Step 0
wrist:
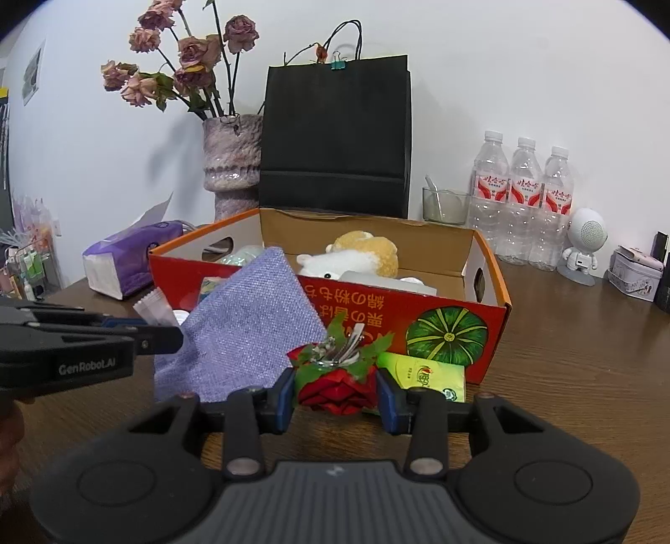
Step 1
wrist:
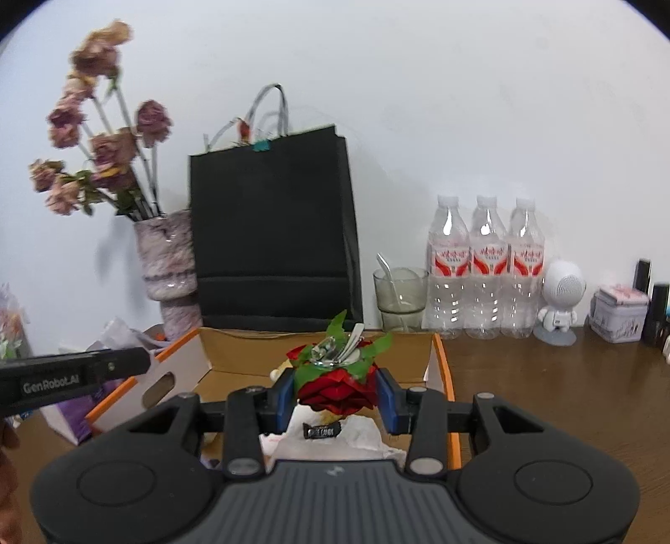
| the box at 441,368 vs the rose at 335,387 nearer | rose |
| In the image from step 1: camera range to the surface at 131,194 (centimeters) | 42.7 |
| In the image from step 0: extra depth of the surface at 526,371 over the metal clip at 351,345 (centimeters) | 8.7 |
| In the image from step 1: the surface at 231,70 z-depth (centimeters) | 44.6 |
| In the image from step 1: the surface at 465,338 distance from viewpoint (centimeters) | 48.1 |
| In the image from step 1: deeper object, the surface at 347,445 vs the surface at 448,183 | surface at 448,183 |
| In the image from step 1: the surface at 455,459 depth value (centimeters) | 17.2 |
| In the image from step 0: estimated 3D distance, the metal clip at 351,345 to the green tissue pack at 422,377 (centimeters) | 8.1 |
